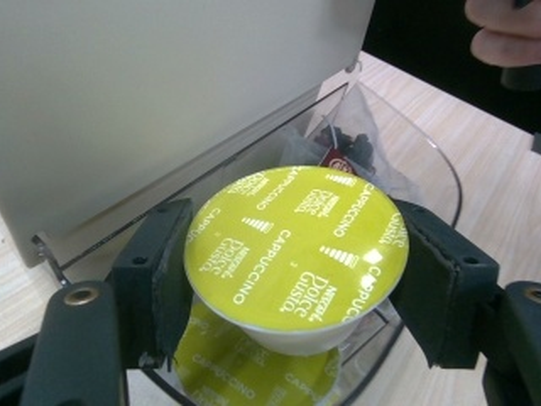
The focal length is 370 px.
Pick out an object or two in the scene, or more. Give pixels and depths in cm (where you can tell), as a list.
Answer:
- yellow capsule (298,242): 7.8 cm
- clear box (433,170)

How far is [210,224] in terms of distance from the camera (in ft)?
0.280

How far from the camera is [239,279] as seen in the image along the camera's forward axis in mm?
72

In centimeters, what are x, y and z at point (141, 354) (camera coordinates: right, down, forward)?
(-2.5, 2.9, 6.8)

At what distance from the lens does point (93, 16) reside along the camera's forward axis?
0.070 meters

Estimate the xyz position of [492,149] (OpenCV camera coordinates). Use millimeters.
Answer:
(235, -56, 401)

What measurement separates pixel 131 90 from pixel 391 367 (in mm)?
207

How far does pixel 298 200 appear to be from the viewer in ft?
0.290

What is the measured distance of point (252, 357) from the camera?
0.106m

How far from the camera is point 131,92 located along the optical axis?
3.40 inches

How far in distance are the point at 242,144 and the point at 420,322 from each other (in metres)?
0.089

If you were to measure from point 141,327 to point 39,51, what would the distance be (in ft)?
0.178

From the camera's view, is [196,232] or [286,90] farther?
[286,90]

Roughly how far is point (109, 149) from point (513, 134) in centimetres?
46.8

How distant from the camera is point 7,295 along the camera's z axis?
19.7 centimetres

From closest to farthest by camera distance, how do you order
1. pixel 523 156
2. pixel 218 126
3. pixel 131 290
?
pixel 131 290 < pixel 218 126 < pixel 523 156

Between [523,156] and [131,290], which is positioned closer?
[131,290]

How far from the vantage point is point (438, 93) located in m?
0.462
